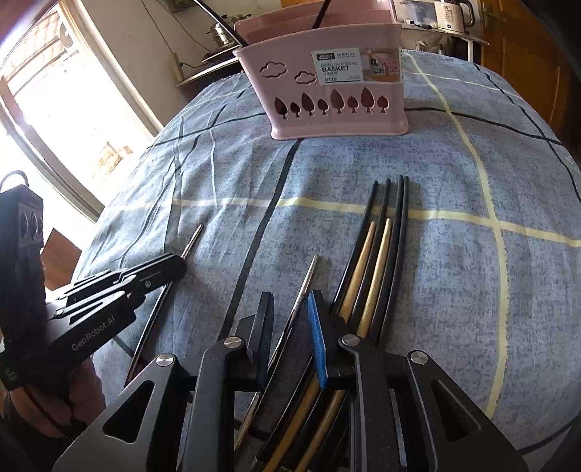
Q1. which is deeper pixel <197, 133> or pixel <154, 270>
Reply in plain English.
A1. For pixel <197, 133> versus pixel <154, 270>, the deeper object is pixel <197, 133>.

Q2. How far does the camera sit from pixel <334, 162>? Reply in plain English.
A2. The z-distance from the camera to pixel <334, 162> is 17.6 centimetres.

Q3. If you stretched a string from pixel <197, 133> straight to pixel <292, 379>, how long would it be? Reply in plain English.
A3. In the real scene, pixel <197, 133> and pixel <292, 379> are separated by 35.2 centimetres, point to point.

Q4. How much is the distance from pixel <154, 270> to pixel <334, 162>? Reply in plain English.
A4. The distance from pixel <154, 270> to pixel <334, 162> is 16.5 centimetres.

